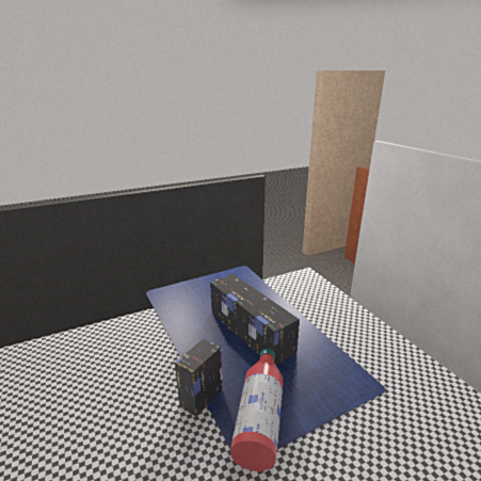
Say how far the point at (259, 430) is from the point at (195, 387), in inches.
5 inches.
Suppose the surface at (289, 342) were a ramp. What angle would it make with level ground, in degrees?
90 degrees.
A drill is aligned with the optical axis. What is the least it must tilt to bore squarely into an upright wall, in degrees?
25 degrees.
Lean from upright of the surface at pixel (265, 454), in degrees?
0 degrees.
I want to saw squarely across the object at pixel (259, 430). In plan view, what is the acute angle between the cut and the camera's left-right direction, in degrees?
10 degrees.
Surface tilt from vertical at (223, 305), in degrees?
0 degrees.
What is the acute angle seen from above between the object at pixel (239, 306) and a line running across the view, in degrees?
53 degrees.
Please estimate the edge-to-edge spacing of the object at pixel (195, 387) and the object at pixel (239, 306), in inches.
5 inches.
